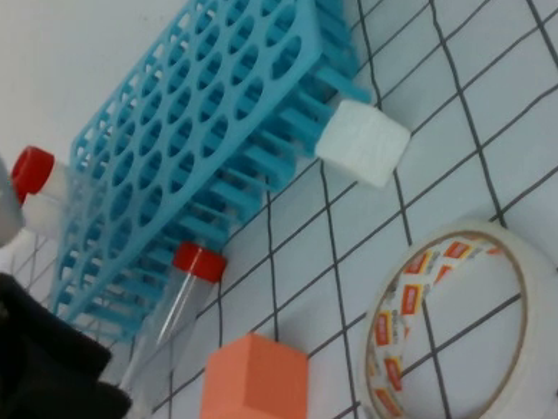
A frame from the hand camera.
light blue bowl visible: no
distance the surface at (530, 124) to the tube seen at (177, 299): 23.4 cm
